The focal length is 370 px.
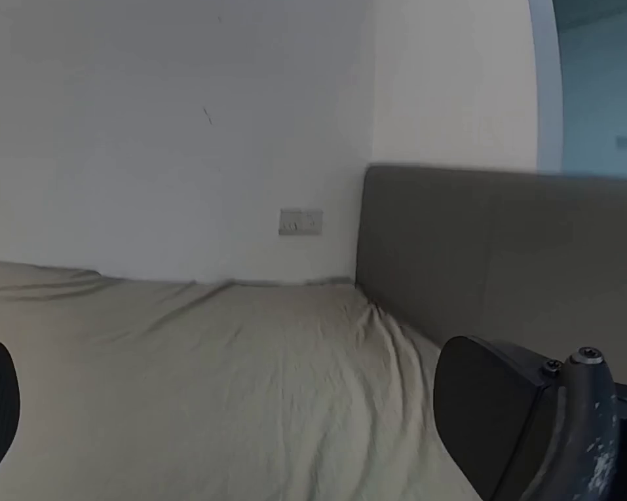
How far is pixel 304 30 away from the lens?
1305 mm

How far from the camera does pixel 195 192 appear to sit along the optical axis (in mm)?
1331

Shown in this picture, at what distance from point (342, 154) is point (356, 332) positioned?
71.9 cm

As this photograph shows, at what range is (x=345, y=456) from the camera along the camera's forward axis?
62.3 cm

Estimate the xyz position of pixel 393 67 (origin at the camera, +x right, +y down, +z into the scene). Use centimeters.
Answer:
(33.6, -68.0, 130.8)

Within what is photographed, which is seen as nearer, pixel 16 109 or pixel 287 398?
pixel 287 398

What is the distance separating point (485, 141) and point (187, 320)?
979 mm

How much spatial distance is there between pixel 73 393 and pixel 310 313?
0.773m

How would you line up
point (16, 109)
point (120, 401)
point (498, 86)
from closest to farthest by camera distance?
point (120, 401) → point (498, 86) → point (16, 109)

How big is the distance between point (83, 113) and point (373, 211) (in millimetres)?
1163

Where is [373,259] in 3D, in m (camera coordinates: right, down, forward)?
(0.227, 0.036, 1.409)

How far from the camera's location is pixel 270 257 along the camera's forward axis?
148.9cm

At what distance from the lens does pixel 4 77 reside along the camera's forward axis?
3.164 feet

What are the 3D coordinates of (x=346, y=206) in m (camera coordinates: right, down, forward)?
(0.139, -0.177, 1.536)

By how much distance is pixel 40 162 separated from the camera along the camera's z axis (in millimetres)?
1108

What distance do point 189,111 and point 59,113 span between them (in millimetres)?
512

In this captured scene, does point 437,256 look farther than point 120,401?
Yes

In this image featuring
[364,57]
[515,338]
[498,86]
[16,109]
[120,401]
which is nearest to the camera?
[120,401]

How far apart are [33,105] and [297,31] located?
3.602 feet

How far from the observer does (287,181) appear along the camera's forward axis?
4.699ft

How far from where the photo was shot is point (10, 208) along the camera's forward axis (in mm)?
1109

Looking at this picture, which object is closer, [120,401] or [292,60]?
[120,401]

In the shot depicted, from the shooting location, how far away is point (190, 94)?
1231mm
